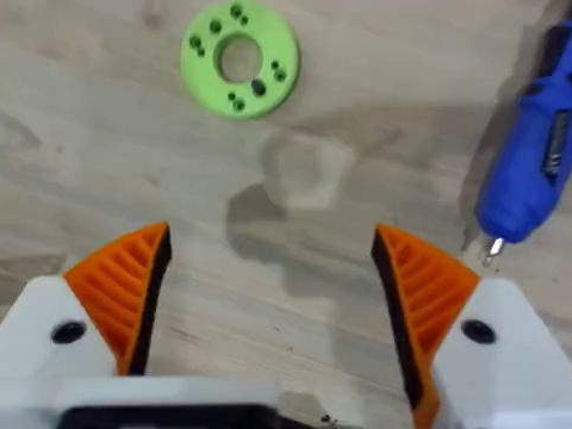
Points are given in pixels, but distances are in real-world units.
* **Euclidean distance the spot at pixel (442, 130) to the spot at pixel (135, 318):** 28.9 cm
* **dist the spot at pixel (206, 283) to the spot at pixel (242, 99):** 15.9 cm
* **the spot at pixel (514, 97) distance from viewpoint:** 33.6 cm
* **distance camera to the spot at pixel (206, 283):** 37.7 cm
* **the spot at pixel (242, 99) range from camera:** 32.8 cm
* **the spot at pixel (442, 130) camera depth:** 34.3 cm
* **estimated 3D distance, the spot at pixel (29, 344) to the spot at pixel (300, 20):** 29.8 cm
